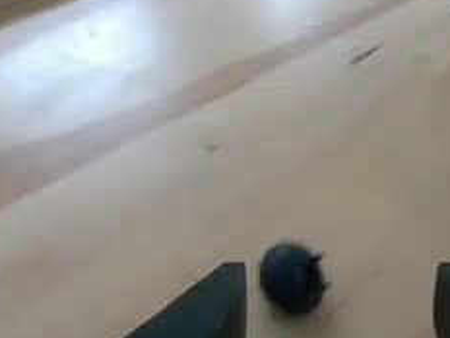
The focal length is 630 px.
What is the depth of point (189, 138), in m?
0.175
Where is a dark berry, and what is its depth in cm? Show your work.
Pixel: (291, 276)
Endpoints: (260, 260), (323, 295)
Size in the image = √((323 - 260)² + (295 - 260)²) = 72 px
Physical size ≈ 1.6 cm
Distance = focal length · physical size / size in the image = 630 · 1.6 / 72 = 14.0 cm
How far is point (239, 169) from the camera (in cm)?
16.8
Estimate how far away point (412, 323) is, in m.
0.140
